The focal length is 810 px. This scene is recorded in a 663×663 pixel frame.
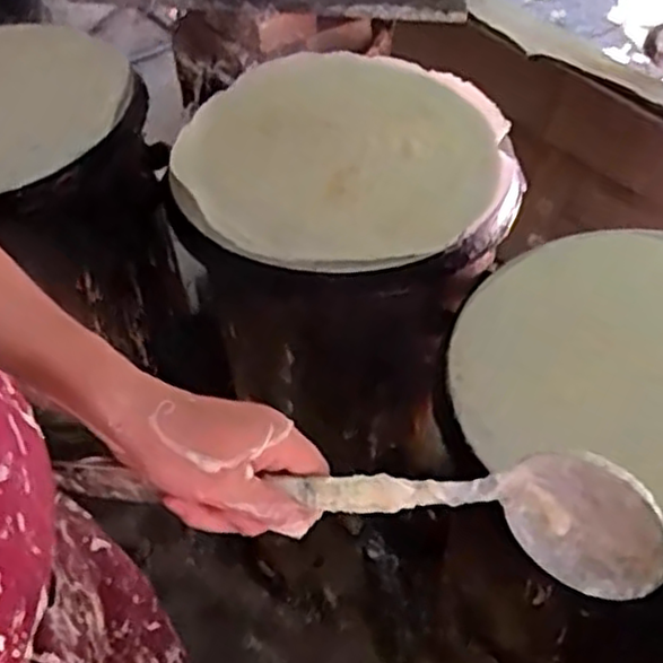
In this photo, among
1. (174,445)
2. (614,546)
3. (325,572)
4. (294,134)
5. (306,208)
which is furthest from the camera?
(325,572)

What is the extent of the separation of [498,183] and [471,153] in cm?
6.0

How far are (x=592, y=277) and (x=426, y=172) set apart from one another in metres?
0.219

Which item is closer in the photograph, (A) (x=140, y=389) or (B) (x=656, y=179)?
(A) (x=140, y=389)

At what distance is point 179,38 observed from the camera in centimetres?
132.0

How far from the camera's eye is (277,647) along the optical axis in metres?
1.363

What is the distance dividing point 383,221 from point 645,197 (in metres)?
1.082

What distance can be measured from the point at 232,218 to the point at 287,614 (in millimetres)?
819

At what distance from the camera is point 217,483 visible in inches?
16.29

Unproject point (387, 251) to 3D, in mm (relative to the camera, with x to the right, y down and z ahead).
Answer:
(58, -82, 826)

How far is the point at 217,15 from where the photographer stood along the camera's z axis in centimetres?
121.6

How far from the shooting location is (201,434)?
0.420 m

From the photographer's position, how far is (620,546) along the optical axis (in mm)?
455

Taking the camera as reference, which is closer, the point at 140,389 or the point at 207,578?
the point at 140,389

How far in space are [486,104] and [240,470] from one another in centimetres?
71.3

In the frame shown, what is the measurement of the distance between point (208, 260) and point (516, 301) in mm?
346

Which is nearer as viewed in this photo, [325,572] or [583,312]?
[583,312]

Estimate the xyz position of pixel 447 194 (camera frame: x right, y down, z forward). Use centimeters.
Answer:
(12.6, -14.8, 87.5)

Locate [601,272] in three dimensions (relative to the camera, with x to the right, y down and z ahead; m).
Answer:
(0.267, -0.058, 0.802)

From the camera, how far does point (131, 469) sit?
17.37 inches

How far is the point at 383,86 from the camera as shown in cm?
101.7

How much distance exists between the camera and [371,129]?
94.5 cm

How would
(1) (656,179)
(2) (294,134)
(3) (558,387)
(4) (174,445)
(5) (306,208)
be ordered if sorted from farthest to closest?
(1) (656,179) > (2) (294,134) > (5) (306,208) > (3) (558,387) > (4) (174,445)
